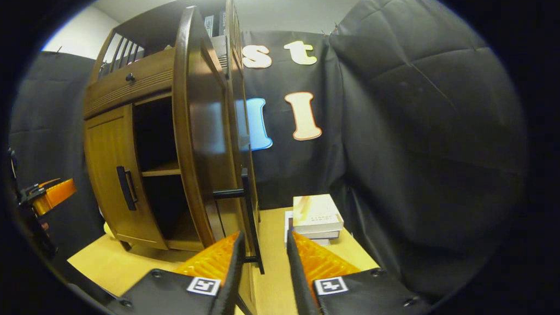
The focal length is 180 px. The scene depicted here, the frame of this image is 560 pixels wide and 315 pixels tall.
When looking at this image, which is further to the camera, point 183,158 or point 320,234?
point 320,234

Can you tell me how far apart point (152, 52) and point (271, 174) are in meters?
0.392

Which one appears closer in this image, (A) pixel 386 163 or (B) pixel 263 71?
(A) pixel 386 163

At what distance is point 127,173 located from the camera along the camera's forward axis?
11.8cm

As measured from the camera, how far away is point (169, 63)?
0.110 metres

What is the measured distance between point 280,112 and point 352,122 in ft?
0.485

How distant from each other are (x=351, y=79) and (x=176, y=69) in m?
0.341

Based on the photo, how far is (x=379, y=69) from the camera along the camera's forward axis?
22.3 centimetres

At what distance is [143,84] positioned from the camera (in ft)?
0.355

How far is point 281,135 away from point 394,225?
0.283 meters

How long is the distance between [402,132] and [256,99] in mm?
278

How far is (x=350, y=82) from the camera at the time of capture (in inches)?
12.42

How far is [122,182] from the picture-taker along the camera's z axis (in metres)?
0.117

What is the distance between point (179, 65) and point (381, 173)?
30.3 centimetres

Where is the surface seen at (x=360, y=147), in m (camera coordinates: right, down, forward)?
(0.153, -0.021, 0.308)

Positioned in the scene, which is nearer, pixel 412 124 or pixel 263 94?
pixel 412 124

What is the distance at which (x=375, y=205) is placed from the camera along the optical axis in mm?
267

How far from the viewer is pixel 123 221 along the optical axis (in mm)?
127

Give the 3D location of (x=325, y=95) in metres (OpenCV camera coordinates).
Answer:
(0.105, -0.157, 0.361)

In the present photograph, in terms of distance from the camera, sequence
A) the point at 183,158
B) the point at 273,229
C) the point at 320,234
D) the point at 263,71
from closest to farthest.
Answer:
the point at 183,158 → the point at 320,234 → the point at 273,229 → the point at 263,71

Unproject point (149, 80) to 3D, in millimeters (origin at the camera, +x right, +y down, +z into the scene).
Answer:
(-114, -79, 109)

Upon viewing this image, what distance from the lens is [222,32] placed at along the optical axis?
0.152m

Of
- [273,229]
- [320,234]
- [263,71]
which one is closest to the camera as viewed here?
[320,234]
